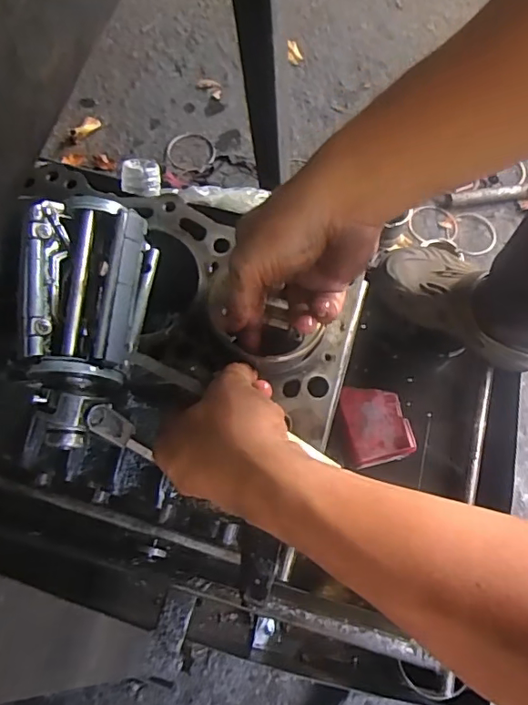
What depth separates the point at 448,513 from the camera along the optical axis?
22.8cm

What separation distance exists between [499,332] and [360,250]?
1.495ft

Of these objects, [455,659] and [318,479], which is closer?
[455,659]

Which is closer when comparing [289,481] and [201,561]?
[289,481]

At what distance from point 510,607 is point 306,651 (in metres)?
0.694

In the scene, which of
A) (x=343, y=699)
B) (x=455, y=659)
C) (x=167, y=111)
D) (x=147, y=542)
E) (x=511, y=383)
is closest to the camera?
(x=455, y=659)

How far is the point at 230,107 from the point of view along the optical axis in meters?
1.143

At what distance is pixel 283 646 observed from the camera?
2.580 ft

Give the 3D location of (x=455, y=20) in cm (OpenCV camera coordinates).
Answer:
(46.9, -81.1, 128.7)

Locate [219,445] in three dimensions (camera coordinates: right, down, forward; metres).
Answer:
(-0.023, 0.048, 0.273)

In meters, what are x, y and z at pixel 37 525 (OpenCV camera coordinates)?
(-0.296, 0.226, 0.689)

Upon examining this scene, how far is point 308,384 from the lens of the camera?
0.396m

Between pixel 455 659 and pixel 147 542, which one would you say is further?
pixel 147 542

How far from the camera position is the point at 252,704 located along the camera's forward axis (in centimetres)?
78.2

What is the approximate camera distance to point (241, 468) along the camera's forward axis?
26.1 centimetres

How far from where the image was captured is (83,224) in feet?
1.181

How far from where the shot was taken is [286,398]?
15.41 inches

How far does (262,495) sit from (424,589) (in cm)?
8.3

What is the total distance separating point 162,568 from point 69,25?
0.632m

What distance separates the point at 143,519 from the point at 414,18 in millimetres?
1260

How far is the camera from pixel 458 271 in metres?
0.768

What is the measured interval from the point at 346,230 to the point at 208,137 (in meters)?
0.904

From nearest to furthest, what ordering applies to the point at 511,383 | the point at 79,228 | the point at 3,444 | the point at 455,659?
1. the point at 455,659
2. the point at 79,228
3. the point at 3,444
4. the point at 511,383
